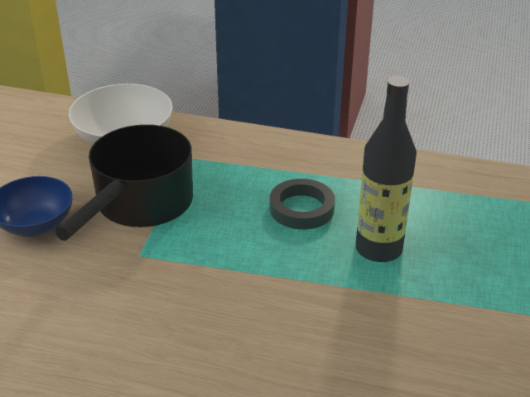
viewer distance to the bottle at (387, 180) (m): 1.2
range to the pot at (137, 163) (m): 1.4
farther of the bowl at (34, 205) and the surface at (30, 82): surface at (30, 82)
